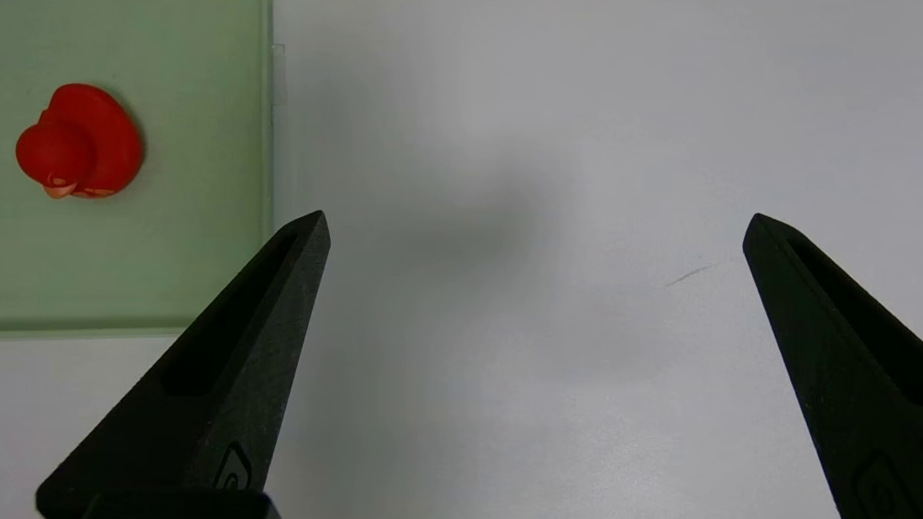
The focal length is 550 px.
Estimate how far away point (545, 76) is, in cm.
27.1
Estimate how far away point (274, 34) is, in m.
0.271
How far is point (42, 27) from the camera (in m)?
0.267
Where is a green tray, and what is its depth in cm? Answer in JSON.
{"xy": [136, 22], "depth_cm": 26.8}
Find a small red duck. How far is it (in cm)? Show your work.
Pixel: (81, 148)
Edge pixels: (48, 193), (118, 104)
Size in pixels = √((118 - 48)² + (193 - 104)²) = 113 px
Real size ≈ 5.0 cm
Depth = focal length × real size / size in pixels = 550 × 5.0 / 113 = 24.3 cm
